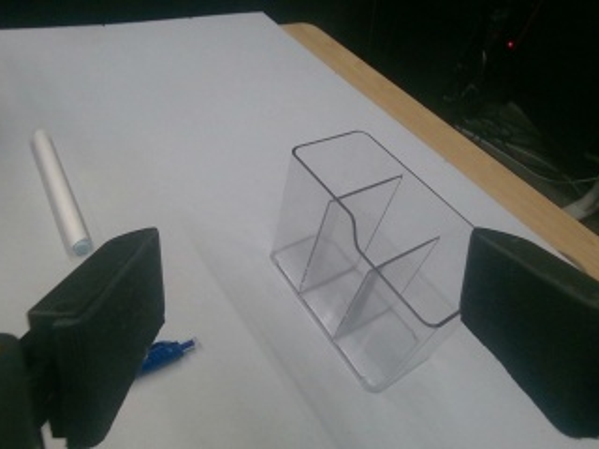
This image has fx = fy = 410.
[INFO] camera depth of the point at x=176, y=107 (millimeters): 428
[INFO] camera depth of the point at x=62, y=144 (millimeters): 353
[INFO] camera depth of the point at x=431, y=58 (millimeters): 1647
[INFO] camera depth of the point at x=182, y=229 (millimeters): 315
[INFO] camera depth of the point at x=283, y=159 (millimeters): 402
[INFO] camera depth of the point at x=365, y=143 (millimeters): 275
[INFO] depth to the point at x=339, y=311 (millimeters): 255
